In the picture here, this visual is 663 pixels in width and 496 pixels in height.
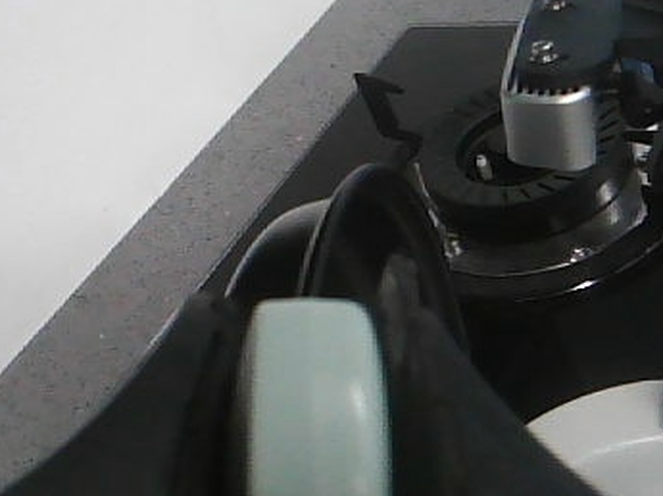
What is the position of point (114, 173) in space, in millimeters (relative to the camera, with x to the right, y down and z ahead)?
(-147, -50, 635)

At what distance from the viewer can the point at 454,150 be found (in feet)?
1.729

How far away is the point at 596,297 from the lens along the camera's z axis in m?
0.456

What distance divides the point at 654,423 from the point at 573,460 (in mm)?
30

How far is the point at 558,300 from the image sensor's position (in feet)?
1.507

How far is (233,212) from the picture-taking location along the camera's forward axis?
64.3 cm

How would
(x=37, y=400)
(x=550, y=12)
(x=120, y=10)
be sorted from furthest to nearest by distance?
(x=120, y=10) > (x=37, y=400) > (x=550, y=12)

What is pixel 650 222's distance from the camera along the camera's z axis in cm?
46.6

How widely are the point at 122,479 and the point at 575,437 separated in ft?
0.902

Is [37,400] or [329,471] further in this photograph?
[37,400]

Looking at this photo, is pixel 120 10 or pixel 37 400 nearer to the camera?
pixel 37 400

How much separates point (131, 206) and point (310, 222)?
1.610 ft

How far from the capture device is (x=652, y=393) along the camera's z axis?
12.85 inches

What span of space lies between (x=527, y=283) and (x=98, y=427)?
15.84 inches

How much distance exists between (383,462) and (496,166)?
1.417ft

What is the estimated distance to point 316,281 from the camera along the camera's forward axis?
168 millimetres

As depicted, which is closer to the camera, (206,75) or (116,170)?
(116,170)

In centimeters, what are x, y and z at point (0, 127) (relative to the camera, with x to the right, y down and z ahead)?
(-19.9, -7.2, 56.1)

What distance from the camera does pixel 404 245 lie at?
0.216 m

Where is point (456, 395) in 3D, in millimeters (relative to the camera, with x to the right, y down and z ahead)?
(12, 14, 96)

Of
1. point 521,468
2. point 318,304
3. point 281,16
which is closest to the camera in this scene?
point 521,468

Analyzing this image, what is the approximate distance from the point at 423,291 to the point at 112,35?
17.73 inches

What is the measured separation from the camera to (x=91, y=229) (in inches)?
24.74
